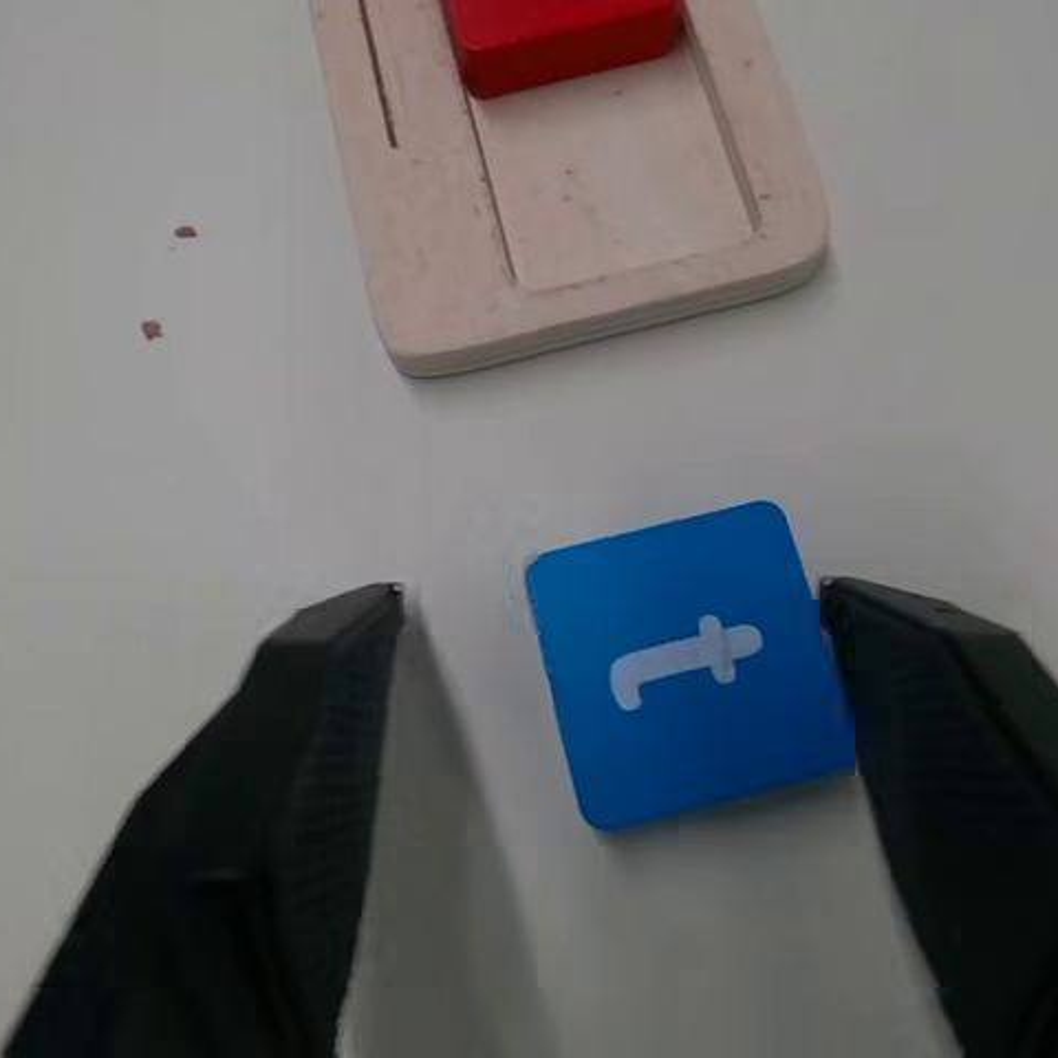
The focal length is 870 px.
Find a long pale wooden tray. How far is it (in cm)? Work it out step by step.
Position in the image: (638, 197)
Endpoints: (348, 194), (791, 105)
Size in the image = √((791 − 348)² + (194 − 105)²) = 452 px
Actual size ≈ 6.5 cm
Distance from the camera = focal length × actual size / size in the image = 870 × 6.5 / 452 = 12.5 cm
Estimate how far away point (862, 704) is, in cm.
9.3
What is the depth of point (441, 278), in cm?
12.0
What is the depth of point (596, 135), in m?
0.126
